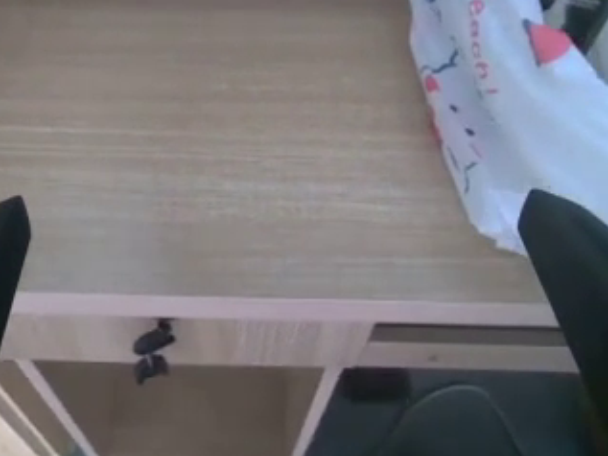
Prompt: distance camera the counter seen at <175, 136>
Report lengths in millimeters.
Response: 413 millimeters

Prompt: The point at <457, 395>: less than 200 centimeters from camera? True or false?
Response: true

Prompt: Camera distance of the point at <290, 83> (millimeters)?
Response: 452 millimeters

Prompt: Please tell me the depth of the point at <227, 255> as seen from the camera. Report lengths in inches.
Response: 14.4 inches

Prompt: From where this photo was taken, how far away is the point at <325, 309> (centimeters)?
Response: 36.6 centimeters

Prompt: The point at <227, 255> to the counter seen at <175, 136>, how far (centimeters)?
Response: 9.7 centimeters

